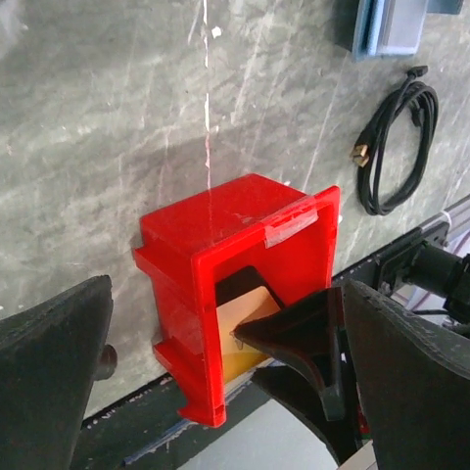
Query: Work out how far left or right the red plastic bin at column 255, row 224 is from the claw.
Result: Right: 1.2 cm
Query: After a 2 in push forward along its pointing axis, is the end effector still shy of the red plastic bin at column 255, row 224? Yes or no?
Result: Yes
